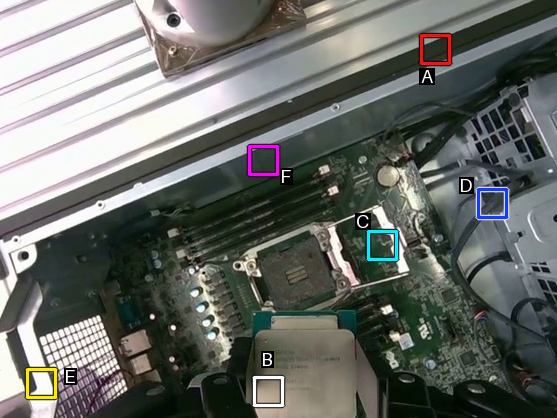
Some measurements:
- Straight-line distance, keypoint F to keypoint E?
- It's about 19.4 cm.
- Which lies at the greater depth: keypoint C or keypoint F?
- I'd go with keypoint C.
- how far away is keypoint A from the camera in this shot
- It's about 20.0 cm away.
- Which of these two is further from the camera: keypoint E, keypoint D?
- keypoint D
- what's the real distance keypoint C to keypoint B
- roughly 21.6 cm
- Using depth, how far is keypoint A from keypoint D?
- That's roughly 13.3 cm.
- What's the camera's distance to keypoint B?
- It's roughly 15.3 cm from the lens.
